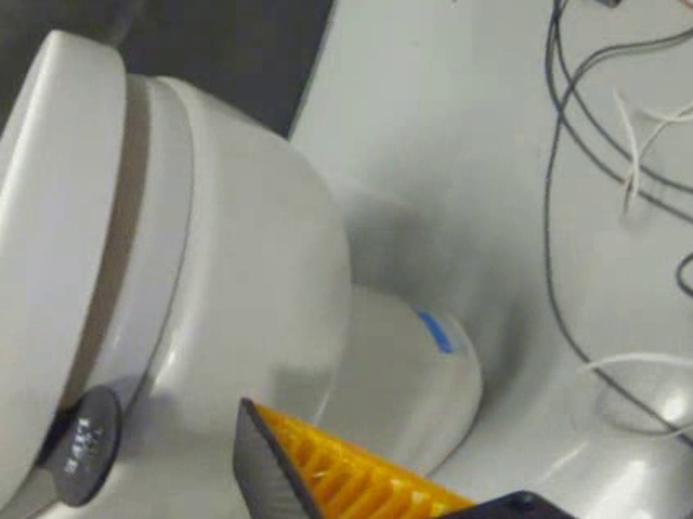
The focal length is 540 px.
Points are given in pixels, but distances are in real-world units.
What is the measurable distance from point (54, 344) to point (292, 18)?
772 millimetres

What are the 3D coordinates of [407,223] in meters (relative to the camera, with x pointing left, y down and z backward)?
(-0.069, -0.043, -0.596)

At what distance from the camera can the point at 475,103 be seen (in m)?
0.59

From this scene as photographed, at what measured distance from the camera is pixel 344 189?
670 mm

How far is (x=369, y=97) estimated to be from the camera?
0.70 m

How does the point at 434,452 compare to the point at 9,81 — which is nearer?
the point at 434,452

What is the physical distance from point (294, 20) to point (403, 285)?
1.659 ft

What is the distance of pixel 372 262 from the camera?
0.61 metres

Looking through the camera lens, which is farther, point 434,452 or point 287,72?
point 287,72

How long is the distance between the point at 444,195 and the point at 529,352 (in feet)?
0.71

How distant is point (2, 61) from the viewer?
519 millimetres

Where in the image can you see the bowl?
(261, 257)

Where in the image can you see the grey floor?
(449,94)

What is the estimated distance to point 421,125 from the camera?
2.070ft

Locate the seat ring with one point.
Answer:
[158,208]

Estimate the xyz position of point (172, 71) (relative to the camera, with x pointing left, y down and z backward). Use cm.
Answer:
(22.4, -29.9, -66.8)

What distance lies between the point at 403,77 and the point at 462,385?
450mm

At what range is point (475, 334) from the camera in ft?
1.64

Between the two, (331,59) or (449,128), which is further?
(331,59)

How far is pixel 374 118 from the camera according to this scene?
26.79 inches
